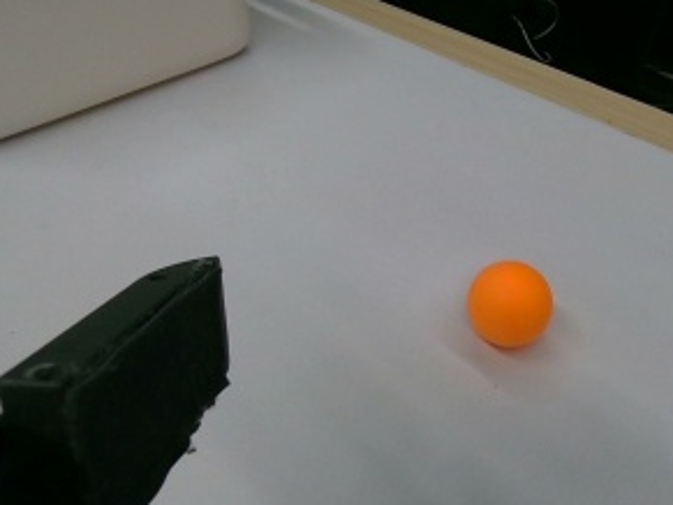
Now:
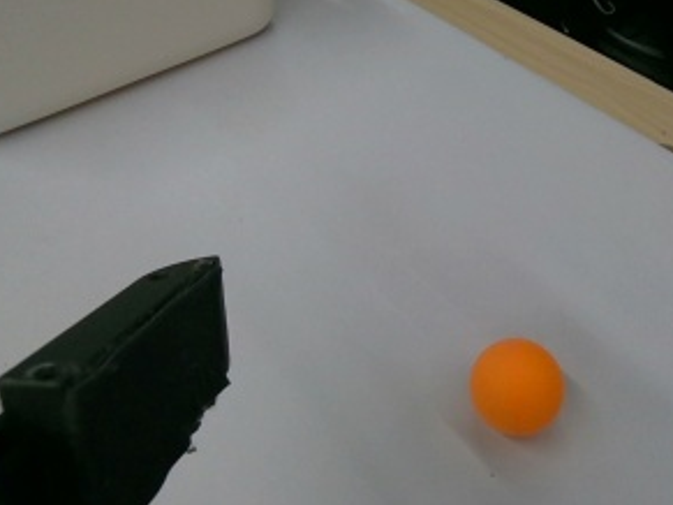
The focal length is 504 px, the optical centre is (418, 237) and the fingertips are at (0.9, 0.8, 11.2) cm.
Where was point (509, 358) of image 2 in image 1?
[502, 273]
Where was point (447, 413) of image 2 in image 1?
[447, 338]
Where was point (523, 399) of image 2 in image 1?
[518, 303]
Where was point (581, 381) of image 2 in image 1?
[567, 306]
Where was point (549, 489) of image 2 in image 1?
[548, 391]
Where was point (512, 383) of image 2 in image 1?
[506, 290]
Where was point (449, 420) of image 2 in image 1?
[447, 343]
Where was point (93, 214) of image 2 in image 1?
[90, 205]
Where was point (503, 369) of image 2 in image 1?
[497, 281]
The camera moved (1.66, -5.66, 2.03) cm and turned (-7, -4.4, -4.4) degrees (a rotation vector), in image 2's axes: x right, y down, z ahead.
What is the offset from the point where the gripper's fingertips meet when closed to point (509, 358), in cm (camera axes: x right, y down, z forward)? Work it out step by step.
Same point in image 1: (502, 273)
Lens distortion: small
Corrected for the turn = (502, 273) rotated by (7, 4.4, 4.4) degrees = (541, 219)
Parallax in y = 219 - 358 = -139 px
Pixels from centre = 219 - 237 = -18 px
Depth = (focal length * move down - pixels from centre * move ahead) / parallax = (504 * (-5.66) - (-18) * 2.03) / (-139) = (-2852.64 - (-36.54)) / (-139) = -2816.1 / (-139) = 20.3 cm
Right of the camera = (x - centre x) * depth / focal length = (509 - 418) * 20.3 / 504 = 3.7 cm
Down from the camera = (y - centre y) * depth / focal length = (358 - 237) * 20.3 / 504 = 4.9 cm
From the fingertips = (right, down, depth) - fingertips = (3.7, 4.9, 20.3) - (0.9, 0.8, 11.2) = (2.8, 4.1, 9.1) cm
Between the fingers? no
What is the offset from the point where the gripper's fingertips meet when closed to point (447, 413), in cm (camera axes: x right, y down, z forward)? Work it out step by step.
Same point in image 1: (447, 338)
Lens distortion: small
Corrected for the turn = (447, 338) rotated by (7, 4.4, 4.4) degrees = (480, 279)
Parallax in y = 279 - 413 = -134 px
Pixels from centre = 279 - 237 = 42 px
Depth = (focal length * move down - pixels from centre * move ahead) / parallax = (504 * (-5.66) - 42 * 2.03) / (-134) = (-2852.64 - 85.26) / (-134) = -2937.9 / (-134) = 21.9 cm
Right of the camera = (x - centre x) * depth / focal length = (447 - 418) * 21.9 / 504 = 1.3 cm
Down from the camera = (y - centre y) * depth / focal length = (413 - 237) * 21.9 / 504 = 7.6 cm
From the fingertips = (right, down, depth) - fingertips = (1.3, 7.6, 21.9) - (0.9, 0.8, 11.2) = (0.4, 6.8, 10.7) cm
Between the fingers? no
